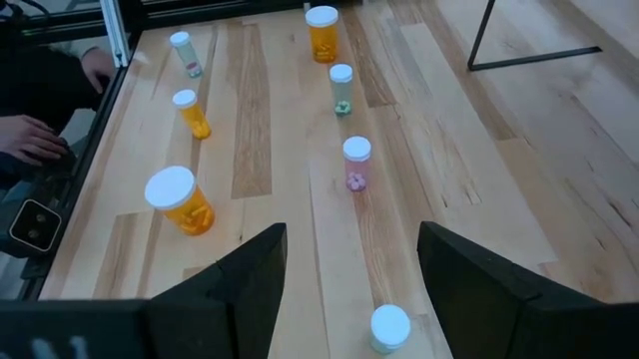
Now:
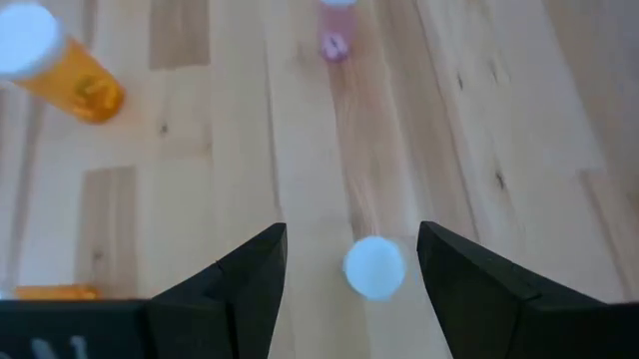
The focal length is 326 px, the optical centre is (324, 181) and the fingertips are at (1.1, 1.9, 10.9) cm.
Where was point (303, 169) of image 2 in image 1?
[338, 265]
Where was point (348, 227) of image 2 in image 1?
[372, 306]
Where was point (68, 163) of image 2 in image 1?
[173, 263]
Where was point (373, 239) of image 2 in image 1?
[388, 306]
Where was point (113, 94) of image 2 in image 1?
[208, 215]
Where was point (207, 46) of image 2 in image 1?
[270, 182]
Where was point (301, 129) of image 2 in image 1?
[335, 237]
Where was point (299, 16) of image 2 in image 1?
[331, 161]
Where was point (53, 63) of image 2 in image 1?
[186, 199]
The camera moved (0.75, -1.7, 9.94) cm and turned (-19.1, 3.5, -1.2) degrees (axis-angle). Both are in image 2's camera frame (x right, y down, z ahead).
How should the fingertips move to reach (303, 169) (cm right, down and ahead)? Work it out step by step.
In image 1: (338, 265)
Lens distortion: small, but there's too little parallax to triangulate reliably
Estimated depth ≈ 21.9 cm
Right of the camera = (x − centre x) × depth ÷ focal length = (303 − 324) × 21.9 ÷ 326 = -1.4 cm
Down from the camera = (y − centre y) × depth ÷ focal length = (169 − 181) × 21.9 ÷ 326 = -0.8 cm
Offset = (right, down, depth) − fingertips = (-1.4, -0.8, 21.9) − (1.1, 1.9, 10.9) = (-2.5, -2.7, 11.0) cm
Between the fingers? no
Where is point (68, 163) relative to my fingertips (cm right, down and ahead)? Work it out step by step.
In image 1: (173, 263)
Lens distortion: small
With the camera's turn undone = (173, 263) rotated by (19.1, -3.5, 1.2) degrees = (152, 150)
Shift in x = 152 − 68 = 84 px
Pixels from centre = 152 − 324 = -172 px
Depth = (focal length × move right − pixels from centre × move ahead) ÷ shift = (326 × 0.75 − (-172) × 9.94) ÷ 84 = (244.5 − (-1709.68)) ÷ 84 = 1954.18 ÷ 84 = 23.3 cm
Right of the camera ≈ -18.6 cm
Down from the camera ≈ -1.3 cm
Offset = (right, down, depth) − fingertips = (-18.6, -1.3, 23.3) − (1.1, 1.9, 10.9) = (-19.7, -3.2, 12.4) cm
Between the fingers? no
